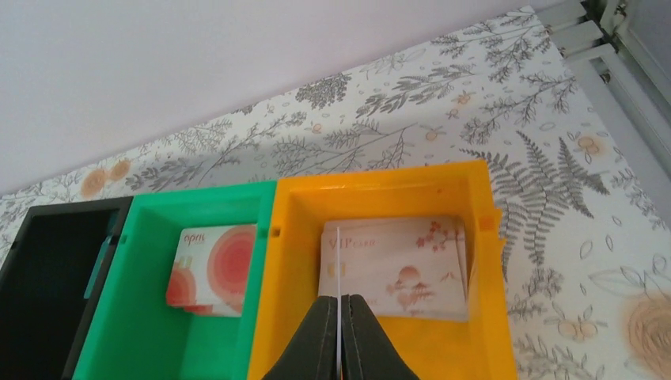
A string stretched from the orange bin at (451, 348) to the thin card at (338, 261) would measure 88 mm.
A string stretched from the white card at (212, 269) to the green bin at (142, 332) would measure 63 mm.
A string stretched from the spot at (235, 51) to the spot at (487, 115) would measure 228 mm.
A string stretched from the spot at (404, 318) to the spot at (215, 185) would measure 219 mm.
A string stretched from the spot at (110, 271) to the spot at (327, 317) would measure 214 mm.
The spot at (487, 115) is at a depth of 267 mm.
